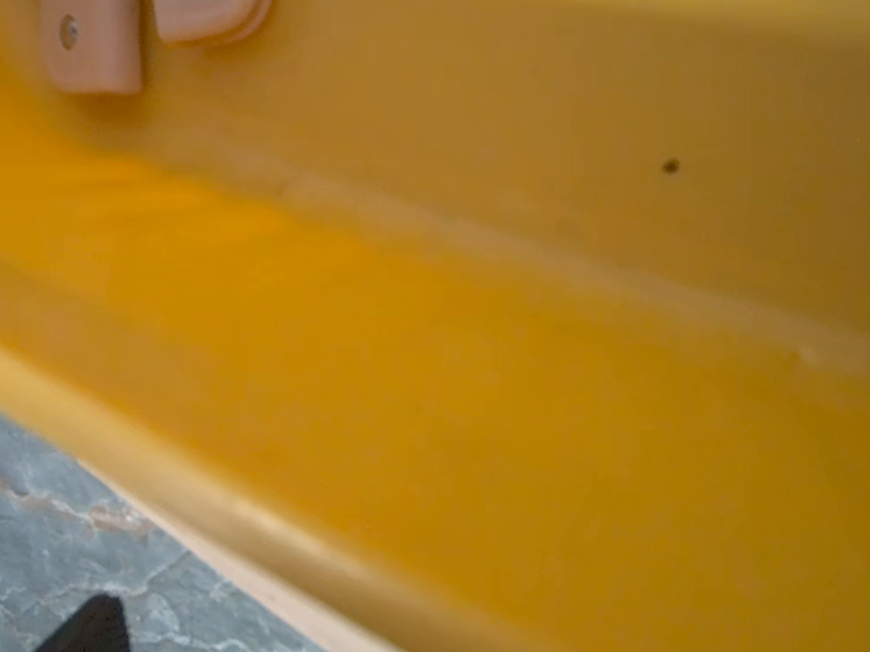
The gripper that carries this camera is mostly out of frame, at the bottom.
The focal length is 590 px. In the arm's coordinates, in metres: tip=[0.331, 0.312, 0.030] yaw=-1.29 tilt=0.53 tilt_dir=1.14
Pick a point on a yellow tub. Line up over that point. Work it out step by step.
Yellow tub: pixel (624, 301)
Going straight down, the gripper lands at: (399, 579)
Error right in the image ≈ 0.036 m
Error up in the image ≈ 0.051 m
Image right, in the arm's axes = (cos(yaw), sin(yaw)) = (cos(-1.29), sin(-1.29)) = (0.277, -0.961)
Image up, in the arm's axes = (-sin(yaw), cos(yaw)) = (0.961, 0.277)
Move = error right · image right + error up · image up = 0.036 · (0.277, -0.961) + 0.051 · (0.961, 0.277) = (0.059, -0.020) m
New position = tip + move = (0.331, 0.312) + (0.059, -0.020) = (0.390, 0.292) m
Length of the move = √(0.059² + (-0.020)²) = 0.062 m
Lined up to begin with (within 0.02 m)? 0.062 ≥ 0.02, so no
